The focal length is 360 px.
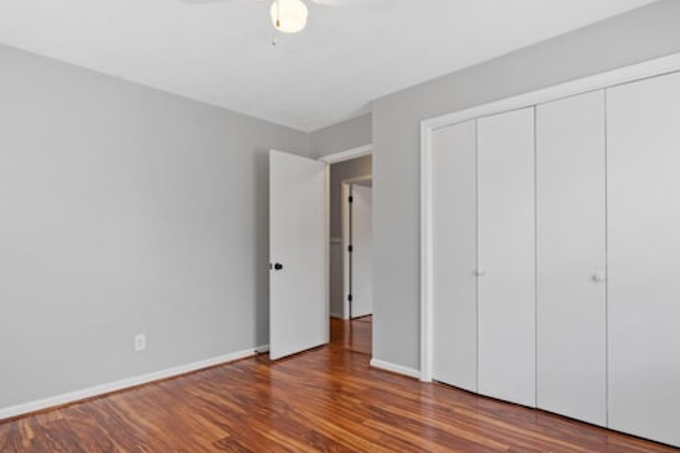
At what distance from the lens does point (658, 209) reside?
6.57ft

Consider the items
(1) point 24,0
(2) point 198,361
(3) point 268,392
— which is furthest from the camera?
(2) point 198,361

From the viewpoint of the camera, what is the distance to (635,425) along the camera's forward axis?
6.62 ft

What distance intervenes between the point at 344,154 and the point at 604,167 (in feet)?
7.89

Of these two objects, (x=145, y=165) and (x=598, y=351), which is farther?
(x=145, y=165)

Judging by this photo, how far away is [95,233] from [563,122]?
3.34m

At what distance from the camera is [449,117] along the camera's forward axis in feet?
9.25

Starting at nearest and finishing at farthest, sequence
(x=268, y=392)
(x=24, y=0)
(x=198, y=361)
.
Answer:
(x=24, y=0) → (x=268, y=392) → (x=198, y=361)

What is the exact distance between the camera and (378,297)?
3.22 meters

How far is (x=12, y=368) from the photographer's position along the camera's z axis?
229cm

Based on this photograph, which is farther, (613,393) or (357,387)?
(357,387)

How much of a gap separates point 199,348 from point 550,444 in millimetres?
2733

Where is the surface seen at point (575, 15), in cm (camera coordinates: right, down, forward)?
(136, -122, 215)

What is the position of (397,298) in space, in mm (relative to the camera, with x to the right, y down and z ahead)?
(485, 626, 3093)

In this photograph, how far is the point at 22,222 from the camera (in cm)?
237

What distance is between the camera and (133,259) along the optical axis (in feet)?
9.41

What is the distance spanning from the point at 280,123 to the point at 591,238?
308 centimetres

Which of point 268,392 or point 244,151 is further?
point 244,151

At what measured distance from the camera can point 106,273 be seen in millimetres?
2720

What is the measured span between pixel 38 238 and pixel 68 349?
0.81 meters

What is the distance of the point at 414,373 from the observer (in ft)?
9.70

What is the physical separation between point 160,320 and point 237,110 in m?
2.08

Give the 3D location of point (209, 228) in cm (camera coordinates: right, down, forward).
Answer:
(-122, 3, 336)
